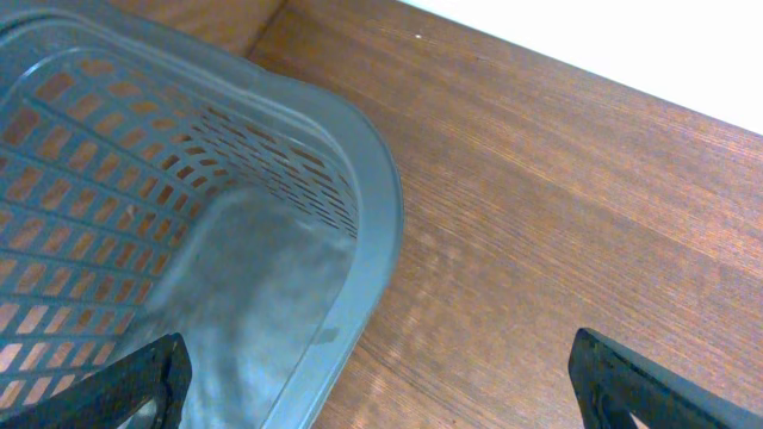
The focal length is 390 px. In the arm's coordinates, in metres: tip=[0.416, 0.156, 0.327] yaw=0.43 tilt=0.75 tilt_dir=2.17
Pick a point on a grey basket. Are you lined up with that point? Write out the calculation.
Grey basket: pixel (149, 124)
Where the gripper would land if it went straight down: (430, 334)
Error right in the image ≈ -0.239 m
Error up in the image ≈ 0.180 m
Image right, in the arm's axes = (cos(yaw), sin(yaw)) = (cos(0.43), sin(0.43)) = (0.909, 0.417)
Image up, in the arm's axes = (-sin(yaw), cos(yaw)) = (-0.417, 0.909)
Move = error right × image right + error up × image up = -0.239 × (0.909, 0.417) + 0.180 × (-0.417, 0.909) = (-0.292, 0.064) m
New position = tip + move = (0.416, 0.156) + (-0.292, 0.064) = (0.124, 0.220) m
Length of the move = √((-0.292)² + 0.064²) = 0.299 m
Lined up (within 0.02 m)? 0.299 ≥ 0.02, so no
